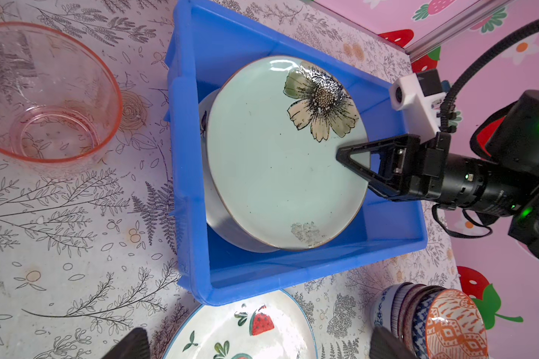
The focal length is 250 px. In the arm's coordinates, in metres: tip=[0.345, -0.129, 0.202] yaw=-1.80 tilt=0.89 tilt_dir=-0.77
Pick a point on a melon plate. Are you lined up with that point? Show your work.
Melon plate: pixel (240, 349)
Spot straight below the gripper: (154, 298)
Gap right in the picture: about 0.096 m
Gap up in the picture: about -0.057 m
Picture right, in the arm's axes = (cos(yaw), sin(yaw)) = (cos(-1.80), sin(-1.80)) = (-0.227, -0.974)
Picture up, in the arm's axes = (-sin(yaw), cos(yaw)) = (0.974, -0.227)
Move = gap right * picture right + gap up * picture up = 0.096 * (-0.227, -0.974) + (-0.057) * (0.974, -0.227) = (-0.077, -0.081) m
Goal = tip + move = (0.345, -0.129) + (-0.077, -0.081) = (0.268, -0.210) m
Distance to move = sqrt((-0.077)^2 + (-0.081)^2) = 0.112 m
Lined up (within 0.02 m)? 0.112 >= 0.02, so no
